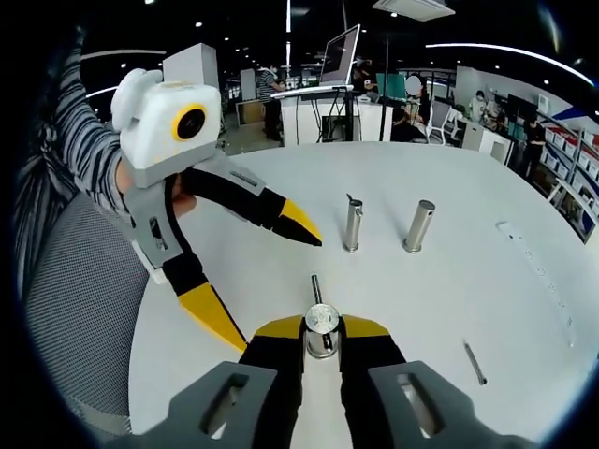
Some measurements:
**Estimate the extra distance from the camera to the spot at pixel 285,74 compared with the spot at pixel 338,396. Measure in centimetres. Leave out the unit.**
341.0

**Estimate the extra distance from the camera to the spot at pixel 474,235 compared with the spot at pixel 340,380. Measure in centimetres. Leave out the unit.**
11.3

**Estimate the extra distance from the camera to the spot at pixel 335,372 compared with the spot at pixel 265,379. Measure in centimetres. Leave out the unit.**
7.9

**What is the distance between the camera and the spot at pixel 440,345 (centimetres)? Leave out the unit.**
13.0

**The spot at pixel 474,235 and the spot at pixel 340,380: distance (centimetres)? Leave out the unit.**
28.0

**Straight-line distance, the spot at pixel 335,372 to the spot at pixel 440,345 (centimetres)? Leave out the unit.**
9.9

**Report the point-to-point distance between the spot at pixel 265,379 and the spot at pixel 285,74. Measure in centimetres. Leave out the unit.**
505.7

